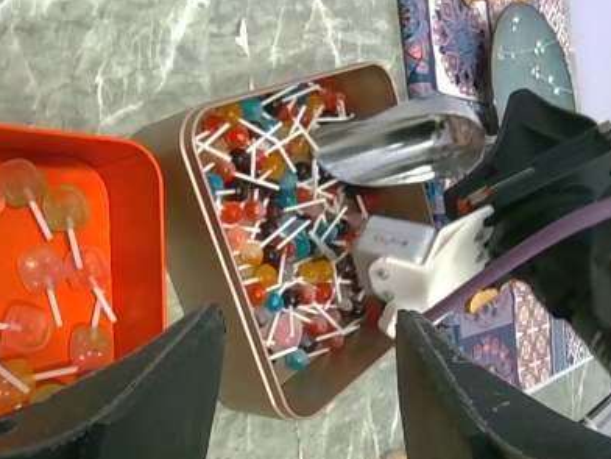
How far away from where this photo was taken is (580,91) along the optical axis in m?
0.87

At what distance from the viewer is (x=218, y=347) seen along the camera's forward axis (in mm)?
145

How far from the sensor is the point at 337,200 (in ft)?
1.46

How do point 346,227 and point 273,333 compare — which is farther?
point 346,227

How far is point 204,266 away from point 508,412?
0.836ft

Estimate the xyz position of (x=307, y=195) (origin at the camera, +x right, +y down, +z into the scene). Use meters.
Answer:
(0.002, -0.023, 0.420)

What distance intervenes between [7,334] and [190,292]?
0.314 feet

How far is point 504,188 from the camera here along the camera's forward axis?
1.030 ft

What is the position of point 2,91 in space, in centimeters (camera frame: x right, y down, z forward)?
(-14.6, -6.6, 30.1)

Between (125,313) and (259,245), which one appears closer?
(125,313)

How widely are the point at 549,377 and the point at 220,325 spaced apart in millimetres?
646

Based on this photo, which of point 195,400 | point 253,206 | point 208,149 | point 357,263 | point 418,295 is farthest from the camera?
point 253,206

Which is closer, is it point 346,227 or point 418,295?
point 418,295

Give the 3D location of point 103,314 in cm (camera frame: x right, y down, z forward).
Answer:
(-10.6, 4.5, 32.5)

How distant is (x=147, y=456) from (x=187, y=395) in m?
0.02

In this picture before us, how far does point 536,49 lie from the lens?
2.315 ft

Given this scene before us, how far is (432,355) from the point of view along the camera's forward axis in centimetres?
10.9

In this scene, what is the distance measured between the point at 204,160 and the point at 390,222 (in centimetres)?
11.2

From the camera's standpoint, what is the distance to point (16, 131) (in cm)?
25.3

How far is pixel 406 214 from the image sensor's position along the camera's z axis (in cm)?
45.4

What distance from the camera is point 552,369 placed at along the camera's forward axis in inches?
27.46

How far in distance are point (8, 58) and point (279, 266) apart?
192 millimetres

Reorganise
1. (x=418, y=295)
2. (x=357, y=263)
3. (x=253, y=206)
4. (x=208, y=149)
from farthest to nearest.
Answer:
(x=253, y=206)
(x=208, y=149)
(x=357, y=263)
(x=418, y=295)
